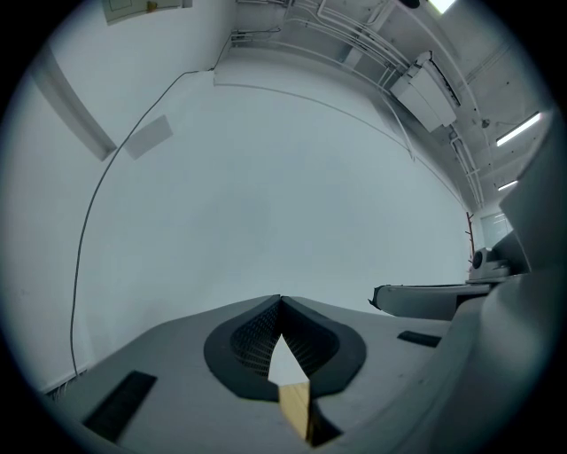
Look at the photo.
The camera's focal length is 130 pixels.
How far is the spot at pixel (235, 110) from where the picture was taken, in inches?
Estimated at 18.8 inches.
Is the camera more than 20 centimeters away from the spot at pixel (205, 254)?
Yep
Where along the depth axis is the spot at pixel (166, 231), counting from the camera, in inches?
It's roughly 12.5 inches from the lens.
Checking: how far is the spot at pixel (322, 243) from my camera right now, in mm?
Its depth is about 427 millimeters.
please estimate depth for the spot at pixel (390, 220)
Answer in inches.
Looks like 21.1 inches.
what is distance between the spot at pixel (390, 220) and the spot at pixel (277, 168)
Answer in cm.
Roughly 56.2 centimeters.
